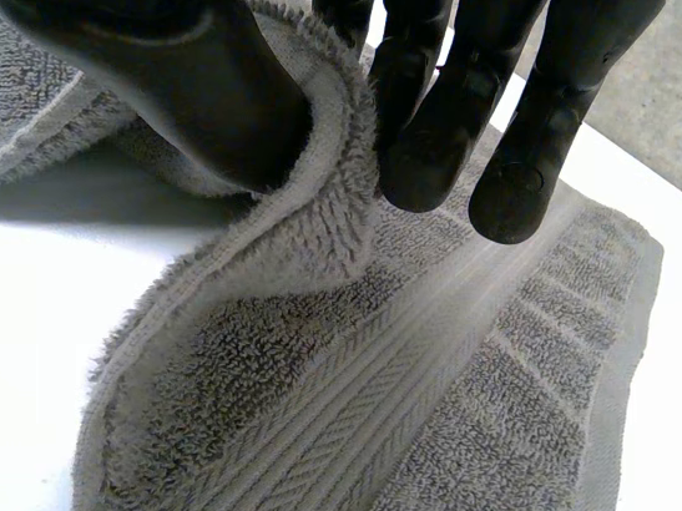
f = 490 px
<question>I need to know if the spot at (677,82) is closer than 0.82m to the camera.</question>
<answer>Yes</answer>
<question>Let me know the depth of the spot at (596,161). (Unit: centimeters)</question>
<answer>~56.5cm</answer>
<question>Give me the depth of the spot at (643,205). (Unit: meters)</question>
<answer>~0.524m</answer>
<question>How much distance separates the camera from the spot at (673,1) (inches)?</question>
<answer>~21.8in</answer>
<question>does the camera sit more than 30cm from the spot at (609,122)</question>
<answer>Yes</answer>
